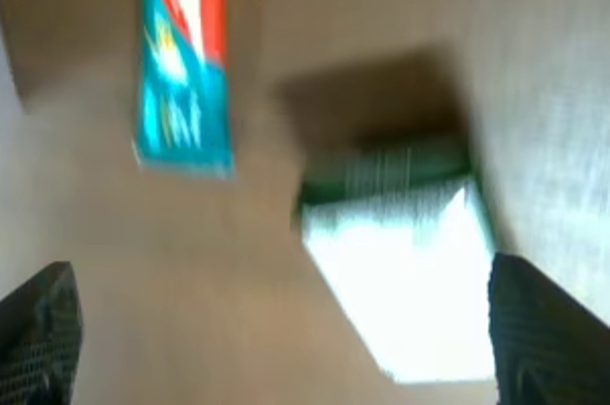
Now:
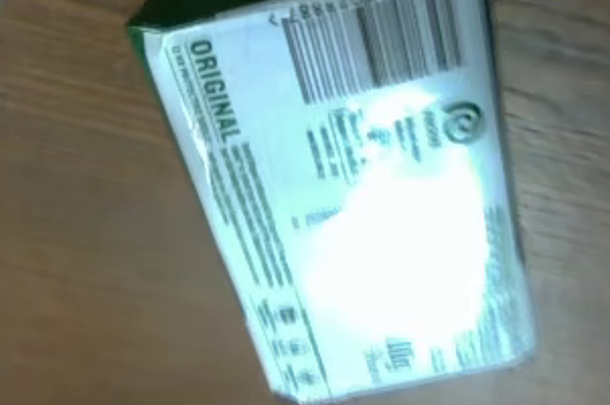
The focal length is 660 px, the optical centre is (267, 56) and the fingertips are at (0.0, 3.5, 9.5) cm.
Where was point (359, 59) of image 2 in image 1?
[415, 223]
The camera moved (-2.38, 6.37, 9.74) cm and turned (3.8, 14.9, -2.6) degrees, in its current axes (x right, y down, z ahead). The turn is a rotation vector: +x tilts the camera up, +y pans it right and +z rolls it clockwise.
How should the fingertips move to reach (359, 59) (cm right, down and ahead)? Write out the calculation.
Same point in image 1: (415, 223)
Lens distortion: small
Corrected for the turn = (415, 223) rotated by (-3.8, -14.9, 2.6) degrees = (233, 269)
Shift in y = 269 - 59 = 210 px
Pixels from centre = 269 - 56 = 213 px
Depth = (focal length * move down - pixels from centre * move ahead) / shift = (660 * 6.37 - 213 * 9.74) / 210 = (4204.2 - 2074.62) / 210 = 2129.58 / 210 = 10.1 cm
Right of the camera = (x - centre x) * depth / focal length = (359 - 267) * 10.1 / 660 = 1.4 cm
Down from the camera = (y - centre y) * depth / focal length = (59 - 56) * 10.1 / 660 = 0.0 cm
From the fingertips = (right, down, depth) - fingertips = (1.4, 0.0, 10.1) - (0.0, 3.5, 9.5) = (1.4, -3.5, 0.6) cm
Is that point where the fingertips would close? no
